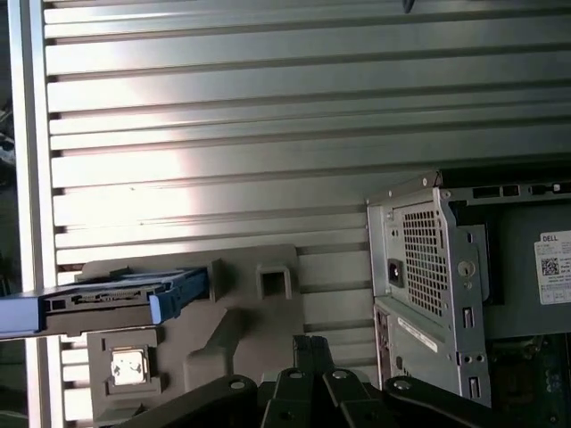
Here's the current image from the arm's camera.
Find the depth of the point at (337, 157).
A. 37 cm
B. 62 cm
A
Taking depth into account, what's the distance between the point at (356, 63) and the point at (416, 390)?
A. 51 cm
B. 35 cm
B
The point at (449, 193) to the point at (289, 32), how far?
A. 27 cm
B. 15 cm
A
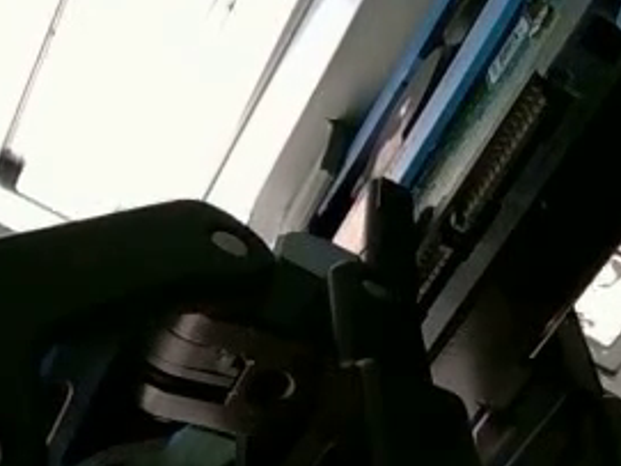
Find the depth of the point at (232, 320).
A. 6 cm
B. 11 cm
B
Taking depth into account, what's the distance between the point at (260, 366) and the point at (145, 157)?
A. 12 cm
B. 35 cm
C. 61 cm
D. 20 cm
D
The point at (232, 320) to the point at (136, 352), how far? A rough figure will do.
1 cm
